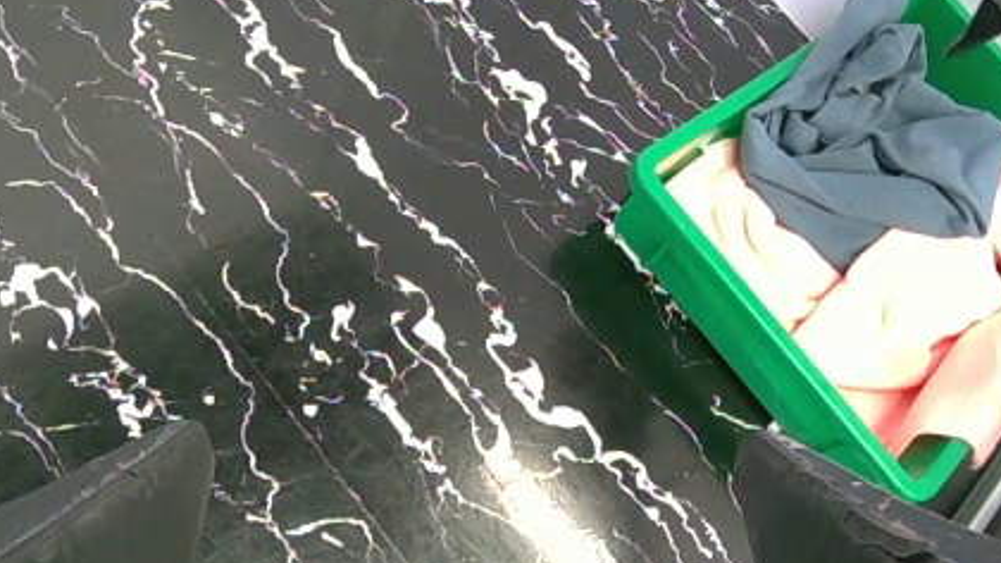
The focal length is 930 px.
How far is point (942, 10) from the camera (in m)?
0.700
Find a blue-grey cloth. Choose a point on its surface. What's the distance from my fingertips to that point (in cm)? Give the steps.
Where the fingertips would meet: at (472, 458), depth ≈ 14.9 cm
Blue-grey cloth: at (859, 151), depth ≈ 58.1 cm
Forward = object depth - fingertip depth = 58.1 - 14.9 = 43.2 cm
Right of the fingertips ≈ 23.7 cm
Down from the fingertips ≈ -13.6 cm
Distance = sqrt(forward^2 + right^2 + down^2) = sqrt(43.2^2 + 23.7^2 + (-13.6)^2) = 51.1 cm
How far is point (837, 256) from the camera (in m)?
0.585
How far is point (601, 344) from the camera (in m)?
0.538
